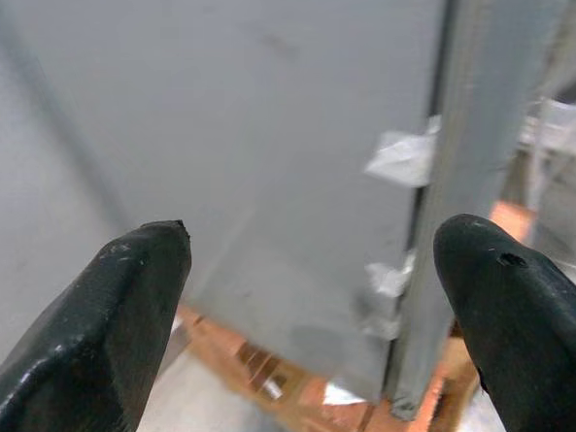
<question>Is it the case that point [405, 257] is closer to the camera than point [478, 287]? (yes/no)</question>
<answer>No</answer>
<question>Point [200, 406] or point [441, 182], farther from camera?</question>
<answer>Point [200, 406]</answer>
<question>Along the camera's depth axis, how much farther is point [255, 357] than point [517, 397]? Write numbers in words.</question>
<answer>Sixty-nine centimetres</answer>
